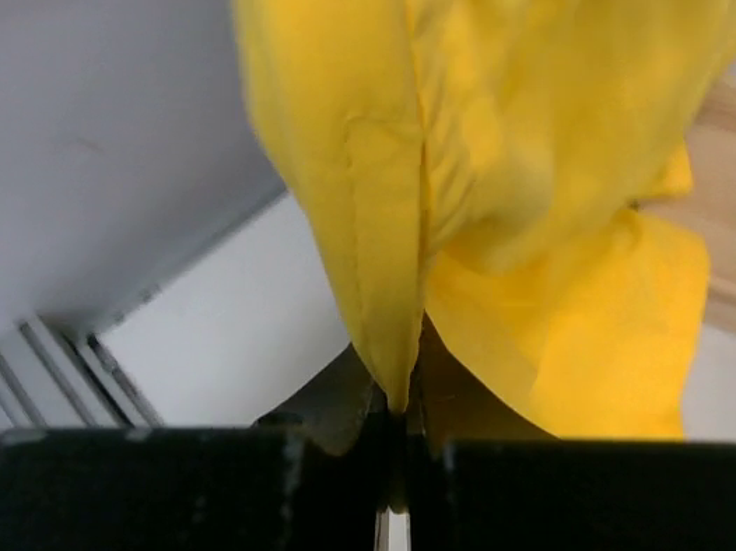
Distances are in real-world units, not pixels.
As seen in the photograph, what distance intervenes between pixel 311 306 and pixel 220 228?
5.24 inches

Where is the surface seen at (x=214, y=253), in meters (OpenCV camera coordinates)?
(-0.145, -0.024, 0.522)

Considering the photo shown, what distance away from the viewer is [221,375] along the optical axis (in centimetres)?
45.0

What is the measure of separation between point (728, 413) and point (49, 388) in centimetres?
53.5

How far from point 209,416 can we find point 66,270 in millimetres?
175

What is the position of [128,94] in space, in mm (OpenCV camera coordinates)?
(-181, -138, 418)

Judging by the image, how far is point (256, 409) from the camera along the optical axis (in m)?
0.430

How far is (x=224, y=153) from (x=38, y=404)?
0.267 metres

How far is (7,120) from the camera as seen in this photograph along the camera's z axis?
1.229ft

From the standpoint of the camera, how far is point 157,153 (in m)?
0.460

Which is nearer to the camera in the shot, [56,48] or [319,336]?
[56,48]

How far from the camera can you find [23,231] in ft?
1.389

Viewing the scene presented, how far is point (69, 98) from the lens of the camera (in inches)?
15.44

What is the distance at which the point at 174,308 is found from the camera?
19.29 inches

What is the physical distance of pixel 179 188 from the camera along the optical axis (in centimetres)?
49.2

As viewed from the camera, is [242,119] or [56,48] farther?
[242,119]

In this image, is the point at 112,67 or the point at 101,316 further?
the point at 101,316
